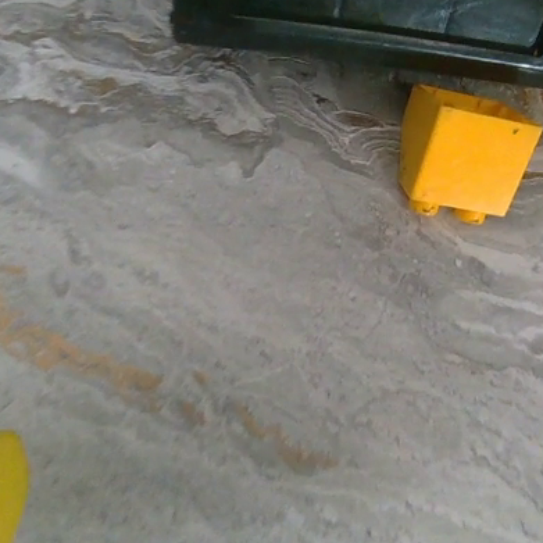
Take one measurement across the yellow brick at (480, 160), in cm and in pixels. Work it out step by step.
Real size: about 3.9 cm
Opposite edges: (400, 144), (525, 170)
Size in the image = sqrt((525 - 400)^2 + (170 - 144)^2) = 128 px
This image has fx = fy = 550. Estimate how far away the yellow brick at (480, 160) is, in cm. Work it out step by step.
Distance from the camera = focal length * real size / size in the image = 550 * 3.9 / 128 = 16.8 cm
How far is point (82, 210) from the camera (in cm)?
15.8
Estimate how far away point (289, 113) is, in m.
0.18
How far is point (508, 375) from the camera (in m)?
0.17
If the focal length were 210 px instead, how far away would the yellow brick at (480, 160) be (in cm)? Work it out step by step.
Distance from the camera = focal length * real size / size in the image = 210 * 3.9 / 128 = 6.4 cm
